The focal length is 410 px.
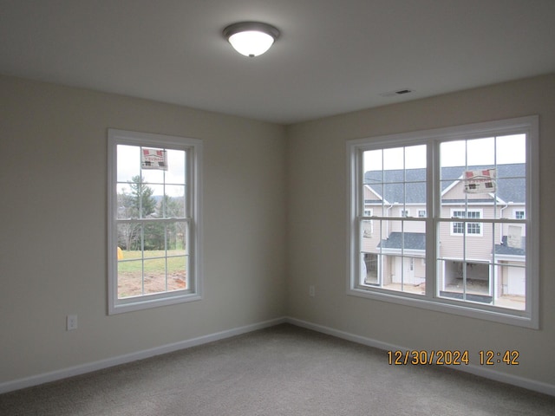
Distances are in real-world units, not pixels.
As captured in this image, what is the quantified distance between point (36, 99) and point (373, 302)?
3748mm

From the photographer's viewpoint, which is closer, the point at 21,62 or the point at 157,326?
the point at 21,62

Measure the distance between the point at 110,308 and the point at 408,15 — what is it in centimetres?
342

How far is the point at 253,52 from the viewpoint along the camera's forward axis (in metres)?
2.59

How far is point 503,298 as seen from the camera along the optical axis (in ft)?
12.0

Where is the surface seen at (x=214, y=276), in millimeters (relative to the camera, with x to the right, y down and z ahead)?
(-709, 768, 4672)

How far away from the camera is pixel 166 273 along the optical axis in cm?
435

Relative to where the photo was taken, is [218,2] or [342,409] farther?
[342,409]

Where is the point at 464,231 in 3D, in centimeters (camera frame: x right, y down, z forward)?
(175, 22, 388)

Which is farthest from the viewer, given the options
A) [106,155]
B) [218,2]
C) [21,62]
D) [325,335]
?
[325,335]

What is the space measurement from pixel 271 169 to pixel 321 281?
5.00ft

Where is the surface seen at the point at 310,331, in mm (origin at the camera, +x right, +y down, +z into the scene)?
(402, 1489, 4988)

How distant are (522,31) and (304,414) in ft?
9.49

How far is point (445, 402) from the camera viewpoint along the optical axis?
10.3ft

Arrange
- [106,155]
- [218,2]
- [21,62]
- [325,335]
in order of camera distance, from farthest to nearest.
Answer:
[325,335] > [106,155] > [21,62] > [218,2]

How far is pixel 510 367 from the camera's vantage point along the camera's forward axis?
3.49 m

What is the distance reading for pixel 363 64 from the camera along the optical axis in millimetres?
3092

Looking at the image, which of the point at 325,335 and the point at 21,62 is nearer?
the point at 21,62

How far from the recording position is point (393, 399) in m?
3.20

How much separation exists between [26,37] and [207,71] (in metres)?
1.22

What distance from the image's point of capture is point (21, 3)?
215cm

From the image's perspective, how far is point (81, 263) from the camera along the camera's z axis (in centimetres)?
371

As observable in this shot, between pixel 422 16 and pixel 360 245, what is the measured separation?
2.83m
